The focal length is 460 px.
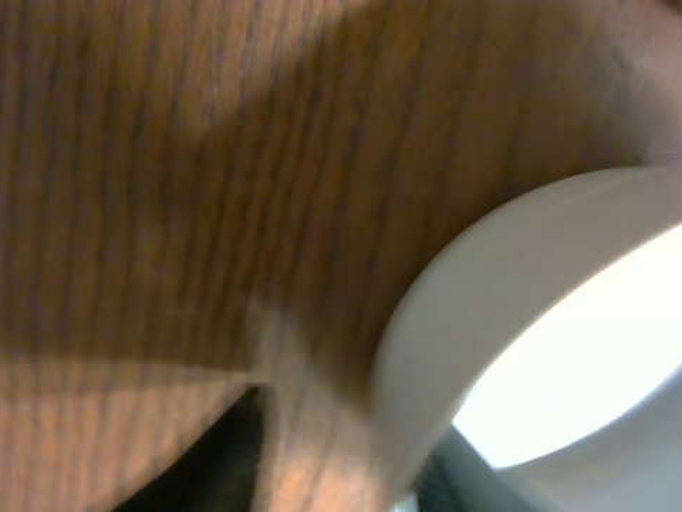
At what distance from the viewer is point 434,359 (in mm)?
83

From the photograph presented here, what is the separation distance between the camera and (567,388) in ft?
0.381

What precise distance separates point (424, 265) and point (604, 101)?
0.050 m

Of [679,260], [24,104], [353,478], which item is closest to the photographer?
[24,104]

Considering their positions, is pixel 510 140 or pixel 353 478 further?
pixel 353 478

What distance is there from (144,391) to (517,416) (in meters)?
0.090

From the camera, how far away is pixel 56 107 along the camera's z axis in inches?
3.09

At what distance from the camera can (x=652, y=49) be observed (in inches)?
3.68

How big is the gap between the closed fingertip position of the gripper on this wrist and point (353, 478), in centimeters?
4.1

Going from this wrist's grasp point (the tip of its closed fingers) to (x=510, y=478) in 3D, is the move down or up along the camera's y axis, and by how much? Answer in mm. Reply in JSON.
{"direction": "down", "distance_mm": 24}

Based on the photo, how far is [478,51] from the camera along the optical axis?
87 mm

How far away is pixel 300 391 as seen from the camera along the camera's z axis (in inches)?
4.37

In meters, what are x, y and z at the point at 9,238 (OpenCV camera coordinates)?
(-0.063, -0.003, 0.086)

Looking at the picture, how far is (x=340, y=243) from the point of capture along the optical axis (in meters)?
0.098

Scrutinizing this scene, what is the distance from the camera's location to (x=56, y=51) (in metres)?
0.075

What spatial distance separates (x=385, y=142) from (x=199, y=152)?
36mm

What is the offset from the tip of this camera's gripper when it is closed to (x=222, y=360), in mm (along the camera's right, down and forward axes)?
(-25, -11, 9)

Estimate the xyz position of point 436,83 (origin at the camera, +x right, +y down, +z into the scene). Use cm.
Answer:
(1.8, -3.3, 8.8)

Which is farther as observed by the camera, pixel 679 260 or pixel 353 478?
pixel 353 478

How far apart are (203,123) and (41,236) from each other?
0.128ft

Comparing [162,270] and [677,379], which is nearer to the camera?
[162,270]

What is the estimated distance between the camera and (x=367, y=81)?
0.282ft

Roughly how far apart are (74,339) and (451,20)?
0.321ft

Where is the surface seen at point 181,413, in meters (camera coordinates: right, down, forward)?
(-0.038, 0.037, 0.107)

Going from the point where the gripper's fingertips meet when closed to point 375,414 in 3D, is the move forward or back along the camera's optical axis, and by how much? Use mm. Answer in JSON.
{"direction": "forward", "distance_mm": 19}

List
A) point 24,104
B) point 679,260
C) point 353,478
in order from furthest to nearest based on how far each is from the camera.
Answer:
point 353,478 → point 679,260 → point 24,104
